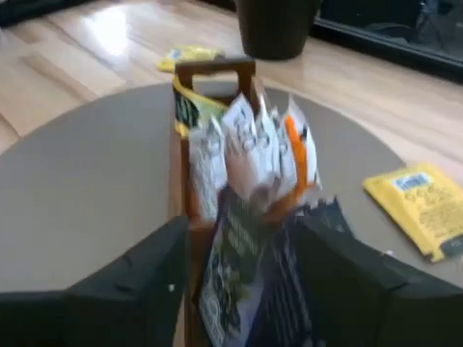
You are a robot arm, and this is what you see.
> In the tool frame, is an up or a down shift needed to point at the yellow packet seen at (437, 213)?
down
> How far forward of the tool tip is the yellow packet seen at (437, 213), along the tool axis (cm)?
roughly 10.5 centimeters
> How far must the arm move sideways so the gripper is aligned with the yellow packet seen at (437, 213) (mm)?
149 millimeters right
